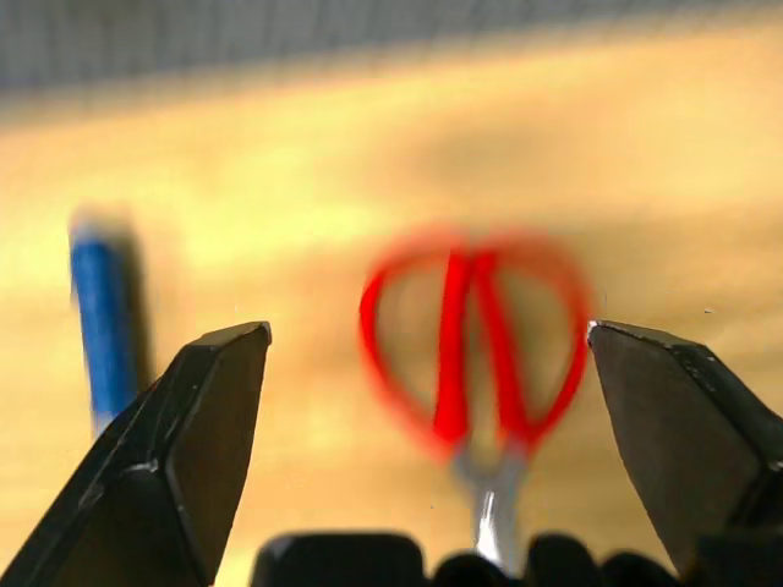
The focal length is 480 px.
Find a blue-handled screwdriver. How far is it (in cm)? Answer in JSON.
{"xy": [104, 321], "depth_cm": 19.0}
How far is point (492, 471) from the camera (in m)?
0.167
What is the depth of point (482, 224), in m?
0.199
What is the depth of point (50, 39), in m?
0.217
